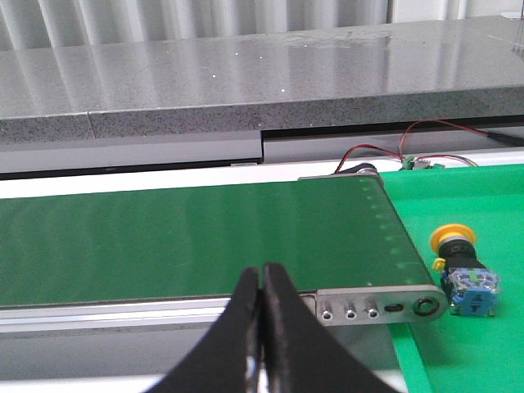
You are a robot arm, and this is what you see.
the button @ (466, 274) vs the green conveyor belt @ (189, 241) nearest fingers: green conveyor belt
